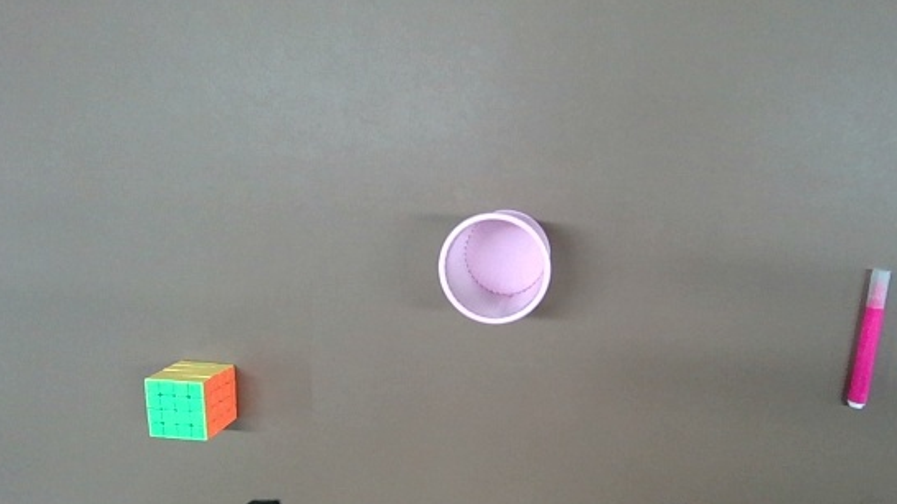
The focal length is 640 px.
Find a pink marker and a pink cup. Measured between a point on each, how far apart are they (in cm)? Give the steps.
Pink marker: pixel (879, 278), depth: about 57.6 cm
Pink cup: pixel (496, 253), depth: about 60.3 cm
Offset in the image plane: about 35.0 cm
Depth offset = 60.3 - 57.6 = 2.7 cm
Total distance = sqrt(offset in the image plane^2 + depth offset^2) = sqrt(35.0^2 + 2.7^2) = 35.1 cm
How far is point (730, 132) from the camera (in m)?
0.566
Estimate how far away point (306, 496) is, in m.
0.681
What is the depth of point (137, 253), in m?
0.642
